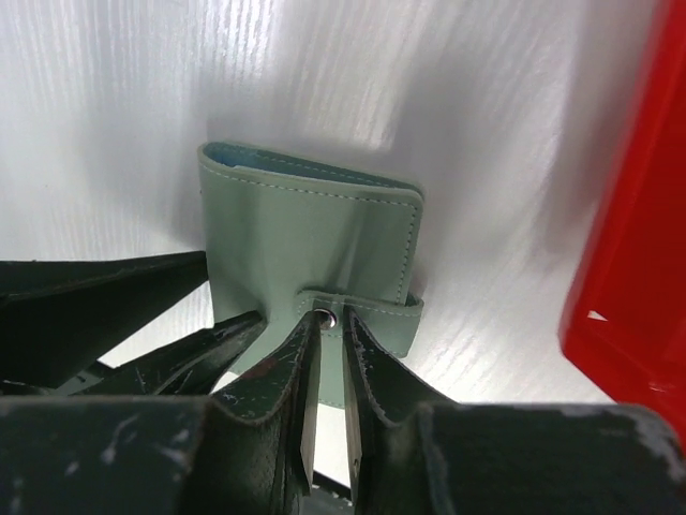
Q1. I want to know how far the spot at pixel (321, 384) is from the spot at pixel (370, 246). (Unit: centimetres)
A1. Estimated: 7.5 centimetres.

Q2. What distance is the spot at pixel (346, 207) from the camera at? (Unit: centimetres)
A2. Roughly 13.2 centimetres.

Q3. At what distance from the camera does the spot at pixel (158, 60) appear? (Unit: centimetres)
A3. Estimated at 13.7 centimetres.

